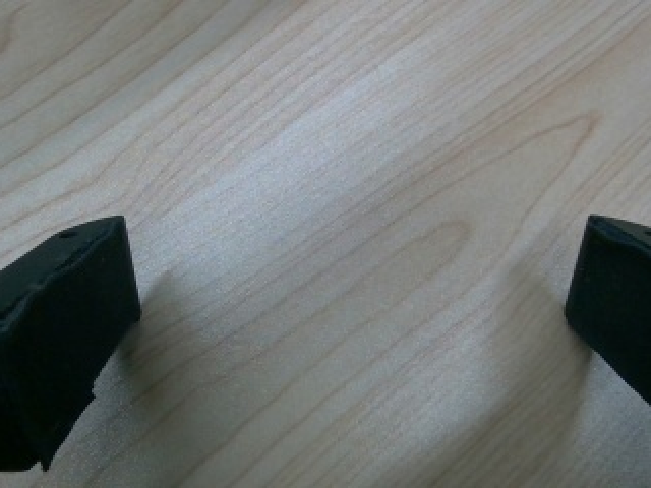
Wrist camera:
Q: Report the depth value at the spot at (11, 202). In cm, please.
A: 10.6
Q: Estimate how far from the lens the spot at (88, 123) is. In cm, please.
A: 11.5
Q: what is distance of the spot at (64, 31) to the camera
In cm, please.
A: 12.7
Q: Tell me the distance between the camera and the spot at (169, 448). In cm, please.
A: 8.7
